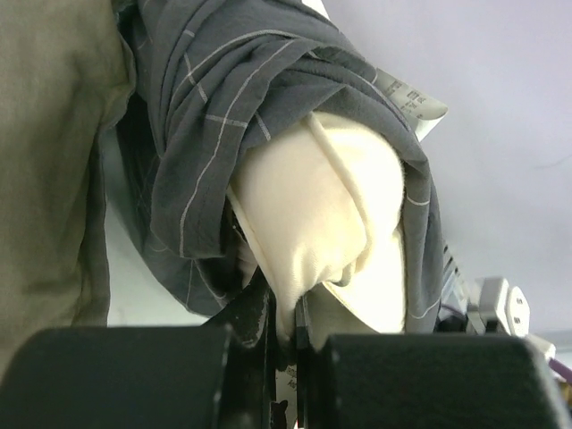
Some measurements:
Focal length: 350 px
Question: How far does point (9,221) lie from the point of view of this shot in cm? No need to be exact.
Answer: About 15cm

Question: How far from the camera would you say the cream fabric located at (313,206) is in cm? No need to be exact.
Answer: About 11cm

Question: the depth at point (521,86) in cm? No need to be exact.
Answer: About 57cm

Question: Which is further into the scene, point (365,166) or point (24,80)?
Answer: Point (24,80)

